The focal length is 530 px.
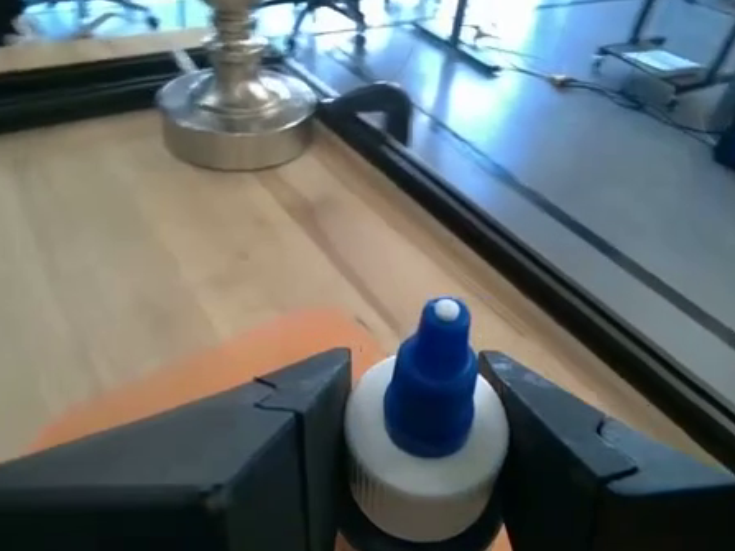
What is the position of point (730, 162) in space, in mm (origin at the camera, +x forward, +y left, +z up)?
(2370, -1624, 507)

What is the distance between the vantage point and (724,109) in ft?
8.032

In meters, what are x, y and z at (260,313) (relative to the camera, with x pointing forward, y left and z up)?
(0.318, 0.064, -0.023)

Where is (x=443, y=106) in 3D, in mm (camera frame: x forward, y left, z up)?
(2533, -356, 799)

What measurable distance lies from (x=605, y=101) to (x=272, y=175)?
110.59 inches

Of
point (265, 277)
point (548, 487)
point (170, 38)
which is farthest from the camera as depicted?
point (170, 38)

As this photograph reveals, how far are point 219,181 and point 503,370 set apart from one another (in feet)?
1.181

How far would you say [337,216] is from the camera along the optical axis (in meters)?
0.396

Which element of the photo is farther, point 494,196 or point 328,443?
point 494,196

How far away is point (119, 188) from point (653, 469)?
408mm

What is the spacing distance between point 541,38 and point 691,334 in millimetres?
2420

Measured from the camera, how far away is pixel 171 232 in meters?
0.363

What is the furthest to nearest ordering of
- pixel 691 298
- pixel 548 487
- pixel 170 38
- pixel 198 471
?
pixel 691 298 > pixel 170 38 > pixel 548 487 > pixel 198 471

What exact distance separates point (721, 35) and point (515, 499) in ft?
12.668

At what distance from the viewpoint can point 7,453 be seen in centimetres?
23.8

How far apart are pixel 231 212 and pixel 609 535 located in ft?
1.176

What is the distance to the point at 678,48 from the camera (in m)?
3.080

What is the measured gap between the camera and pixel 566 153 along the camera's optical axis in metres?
2.295

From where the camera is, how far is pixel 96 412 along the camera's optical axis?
0.846 feet

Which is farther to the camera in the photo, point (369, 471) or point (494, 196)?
point (494, 196)

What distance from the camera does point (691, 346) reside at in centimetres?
150.6

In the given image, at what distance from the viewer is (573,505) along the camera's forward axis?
0.064 metres

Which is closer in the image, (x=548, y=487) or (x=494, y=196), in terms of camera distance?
(x=548, y=487)
